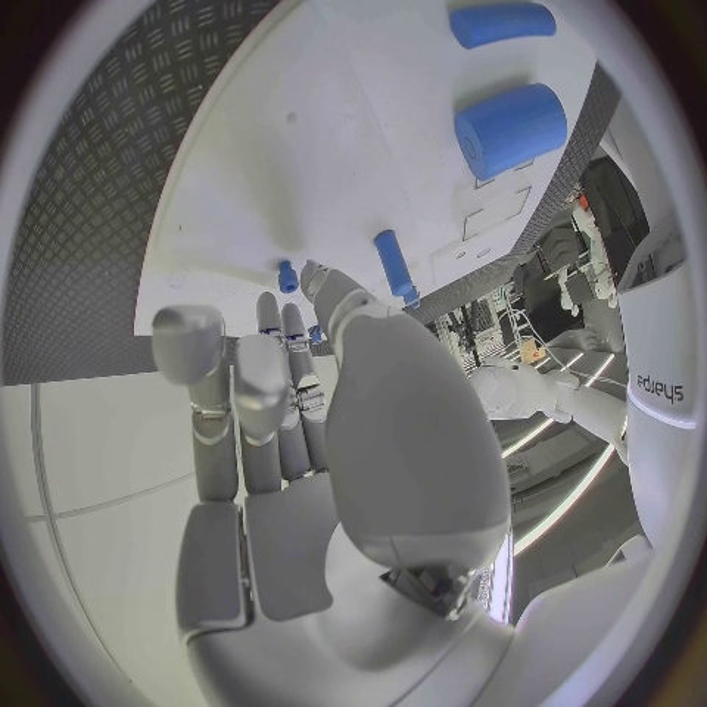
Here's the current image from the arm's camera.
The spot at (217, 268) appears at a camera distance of 11.1 cm.
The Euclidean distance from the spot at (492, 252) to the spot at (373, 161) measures 26.9 cm.
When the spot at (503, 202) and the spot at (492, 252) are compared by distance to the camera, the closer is the spot at (503, 202).
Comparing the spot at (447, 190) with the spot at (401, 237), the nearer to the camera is the spot at (447, 190).
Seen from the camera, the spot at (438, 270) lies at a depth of 25.0 cm.
